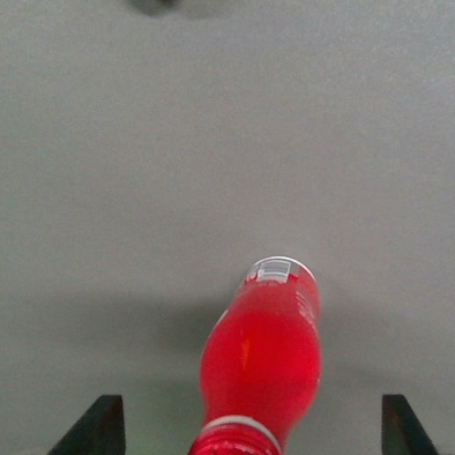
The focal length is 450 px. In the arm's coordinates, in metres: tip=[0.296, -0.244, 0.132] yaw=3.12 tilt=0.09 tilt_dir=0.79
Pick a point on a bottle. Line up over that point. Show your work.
Bottle: at (260, 372)
Spot straight below the gripper: (247, 404)
Gap right in the picture ≈ 0.003 m
Gap up in the picture ≈ 0.005 m
Picture right, in the arm's axes = (cos(yaw), sin(yaw)) = (cos(3.12), sin(3.12)) = (-1.000, 0.022)
Picture up, in the arm's axes = (-sin(yaw), cos(yaw)) = (-0.022, -1.000)
Move = gap right × picture right + gap up × picture up = 0.003 × (-1.000, 0.022) + 0.005 × (-0.022, -1.000) = (-0.003, -0.005) m
New position = tip + move = (0.296, -0.244) + (-0.003, -0.005) = (0.293, -0.249) m
Length of the move = √((-0.003)² + (-0.005)²) = 0.006 m
Lined up before the move (within 0.02 m)? 0.006 < 0.02, so yes
